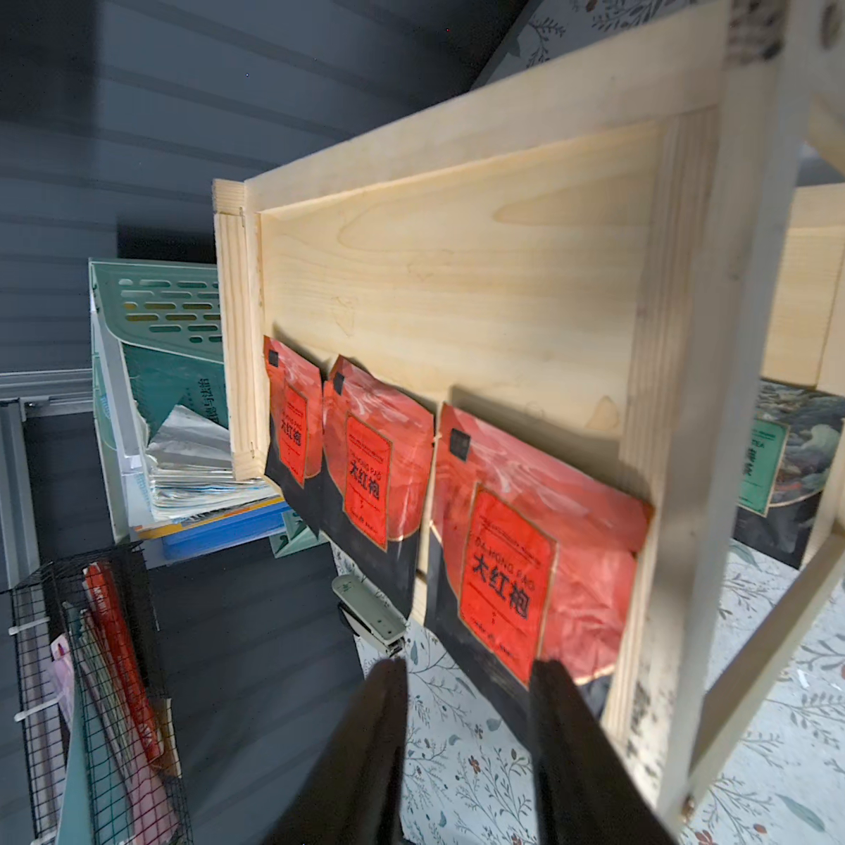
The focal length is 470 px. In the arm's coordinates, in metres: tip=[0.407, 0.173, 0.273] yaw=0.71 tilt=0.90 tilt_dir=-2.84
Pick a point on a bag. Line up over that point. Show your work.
Bag: pixel (536, 535)
Spot straight below the gripper: (589, 613)
Error right in the picture ≈ -0.019 m
Error up in the picture ≈ 0.013 m
Picture right, in the arm's axes = (cos(yaw), sin(yaw)) = (cos(0.71), sin(0.71)) = (0.758, 0.652)
Picture up, in the arm's axes = (-sin(yaw), cos(yaw)) = (-0.652, 0.758)
Move = error right * picture right + error up * picture up = -0.019 * (0.758, 0.652) + 0.013 * (-0.652, 0.758) = (-0.023, -0.003) m
Goal = tip + move = (0.407, 0.173) + (-0.023, -0.003) = (0.384, 0.170) m
Distance to move = sqrt((-0.023)^2 + (-0.003)^2) = 0.023 m
Lined up to begin with (within 0.02 m)? 0.023 >= 0.02, so no
